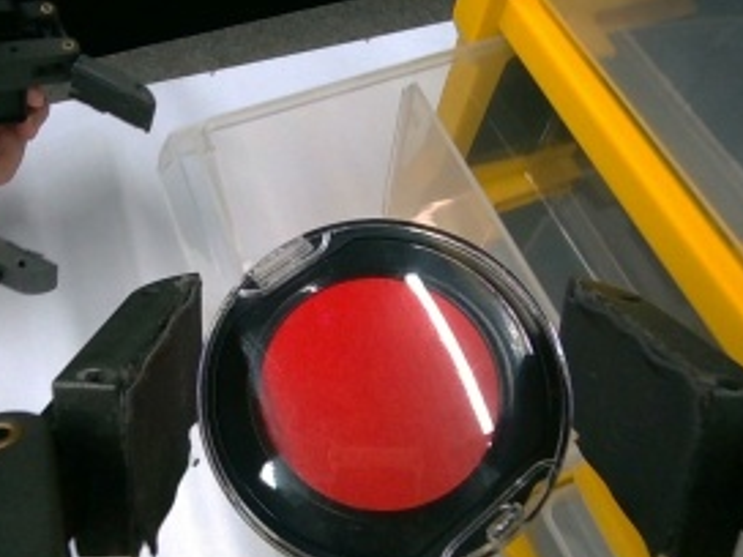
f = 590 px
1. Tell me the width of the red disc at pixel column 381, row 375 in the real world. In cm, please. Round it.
3 cm
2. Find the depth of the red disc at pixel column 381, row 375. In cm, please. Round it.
8 cm
